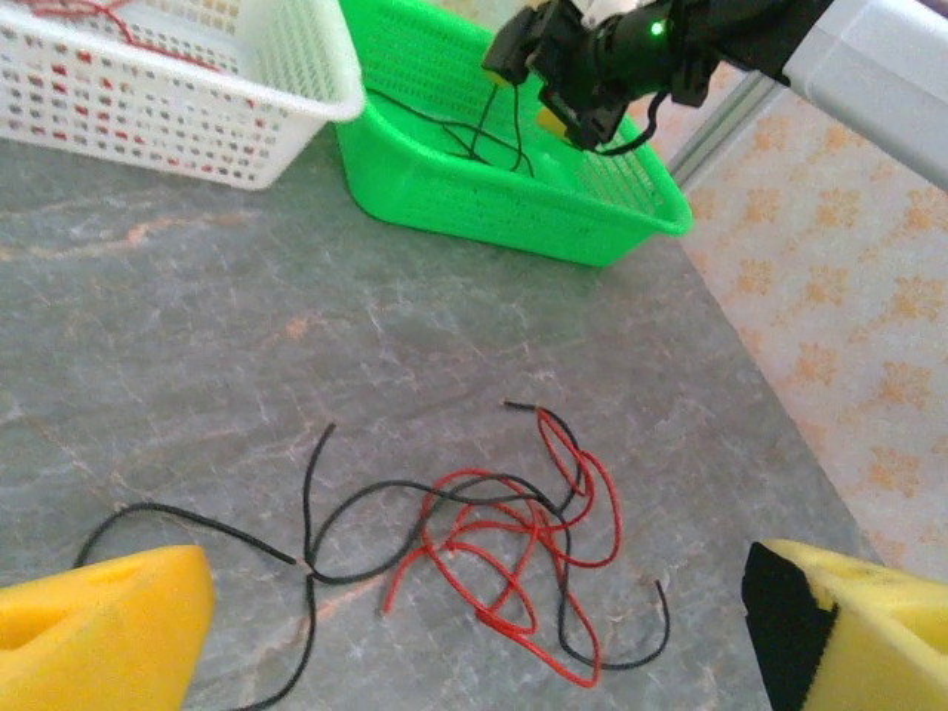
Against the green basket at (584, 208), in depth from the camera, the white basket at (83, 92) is closer.
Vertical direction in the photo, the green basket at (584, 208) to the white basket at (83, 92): up.
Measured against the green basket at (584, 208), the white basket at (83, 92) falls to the left in the image.
